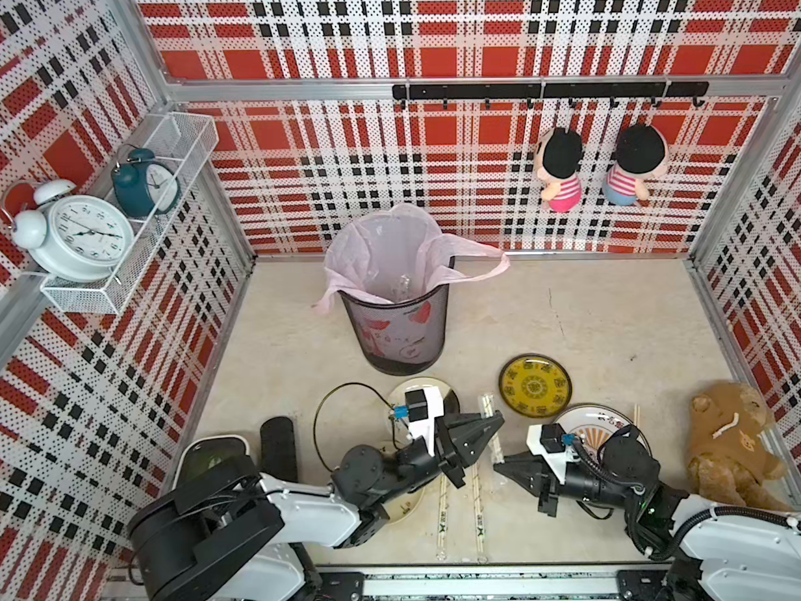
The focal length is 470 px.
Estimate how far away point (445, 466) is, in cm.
62.0
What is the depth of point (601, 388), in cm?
99.0
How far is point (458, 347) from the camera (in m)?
1.061
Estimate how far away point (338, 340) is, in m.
1.075
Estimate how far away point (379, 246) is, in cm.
95.2
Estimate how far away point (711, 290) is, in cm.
122.0
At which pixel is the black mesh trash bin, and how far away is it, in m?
(398, 338), 0.891 m
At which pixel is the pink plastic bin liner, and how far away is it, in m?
(401, 253), 0.964 m
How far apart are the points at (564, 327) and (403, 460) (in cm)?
56.1
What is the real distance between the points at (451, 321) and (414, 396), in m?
0.500
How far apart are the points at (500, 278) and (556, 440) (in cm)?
29.3
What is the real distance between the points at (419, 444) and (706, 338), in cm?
74.7
